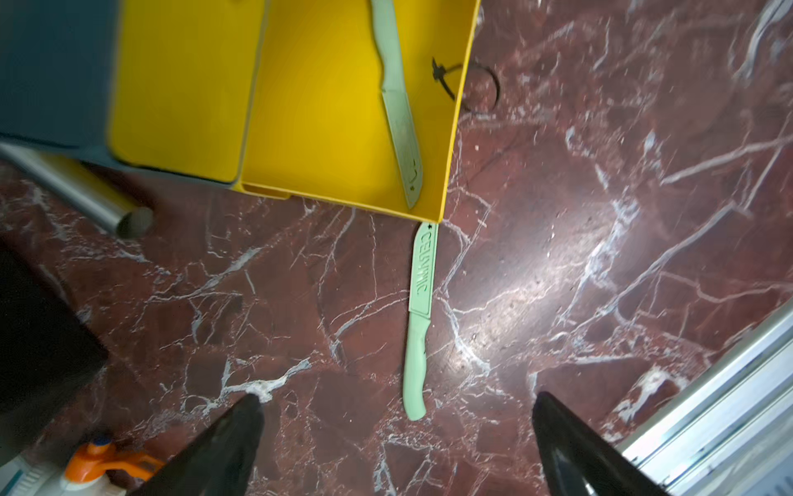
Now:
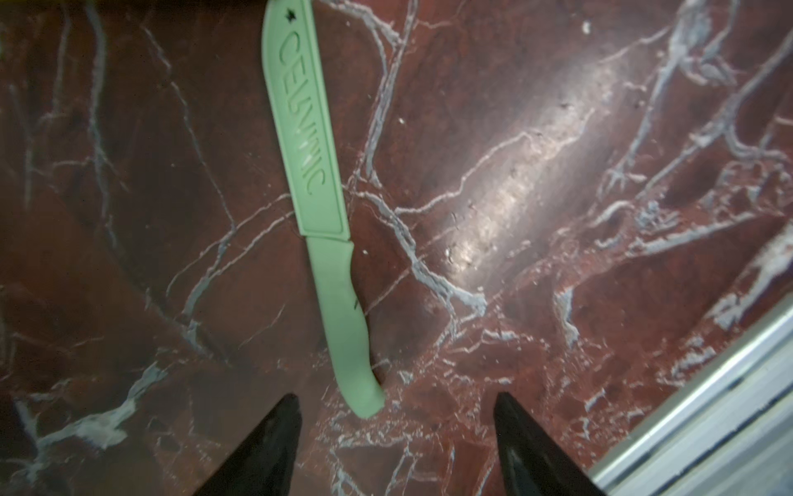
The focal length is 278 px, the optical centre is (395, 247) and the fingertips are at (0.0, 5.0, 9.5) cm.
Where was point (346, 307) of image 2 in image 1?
[419, 352]
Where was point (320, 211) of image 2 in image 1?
[420, 302]
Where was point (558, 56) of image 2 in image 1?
[535, 262]
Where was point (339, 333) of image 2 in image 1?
[412, 365]
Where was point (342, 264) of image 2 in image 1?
[423, 329]
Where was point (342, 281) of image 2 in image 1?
[421, 338]
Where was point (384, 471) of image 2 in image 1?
[410, 469]
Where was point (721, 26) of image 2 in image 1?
[607, 266]
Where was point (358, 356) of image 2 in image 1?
[418, 381]
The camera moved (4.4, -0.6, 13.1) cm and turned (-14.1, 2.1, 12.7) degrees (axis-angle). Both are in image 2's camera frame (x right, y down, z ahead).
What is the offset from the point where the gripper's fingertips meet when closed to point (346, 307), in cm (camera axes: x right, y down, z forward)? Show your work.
In image 1: (419, 352)
Lens distortion: small
With the camera's turn undone = (419, 352) rotated by (14.1, -2.1, -12.7) degrees = (422, 273)
Shift in x = 422 - 346 = 76 px
Pixels from centre = 422 - 395 = 27 px
Depth = (focal length * move right - pixels from centre * move ahead) / shift = (278 * 4.4 - 27 * 13.1) / 76 = (1223.2 - 353.7) / 76 = 869.5 / 76 = 11.4 cm
Right of the camera: about -2.0 cm
Down from the camera: about 2.3 cm
Offset = (right, down, depth) - fingertips = (-2.0, 2.3, 11.4) - (0.0, 5.0, 9.5) = (-2.0, -2.7, 1.9) cm
Would closing now pinch that exact spot? no
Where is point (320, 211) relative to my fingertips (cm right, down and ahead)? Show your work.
In image 1: (420, 302)
Lens distortion: small
With the camera's turn undone = (420, 302) rotated by (14.1, -2.1, -12.7) degrees = (413, 228)
Shift in x = 413 - 320 = 93 px
Pixels from centre = 413 - 395 = 18 px
Depth = (focal length * move right - pixels from centre * move ahead) / shift = (278 * 4.4 - 18 * 13.1) / 93 = (1223.2 - 235.8) / 93 = 987.4 / 93 = 10.6 cm
Right of the camera = (x - centre x) * depth / focal length = (320 - 395) * 10.6 / 278 = -2.9 cm
Down from the camera = (y - centre y) * depth / focal length = (211 - 247) * 10.6 / 278 = -1.4 cm
Offset = (right, down, depth) - fingertips = (-2.9, -1.4, 10.6) - (0.0, 5.0, 9.5) = (-2.9, -6.4, 1.1) cm
Would closing now pinch that exact spot? no
